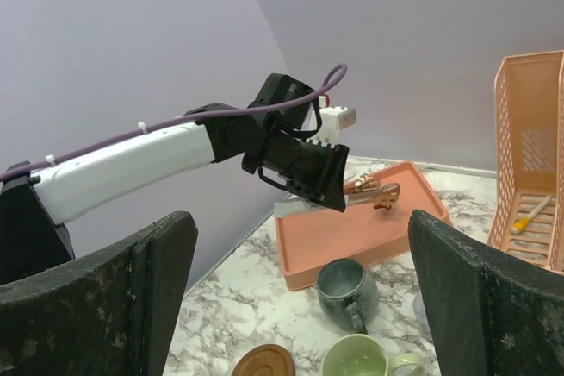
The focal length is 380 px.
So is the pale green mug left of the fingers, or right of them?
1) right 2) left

1)

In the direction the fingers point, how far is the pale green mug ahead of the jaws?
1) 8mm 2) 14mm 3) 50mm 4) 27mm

3)

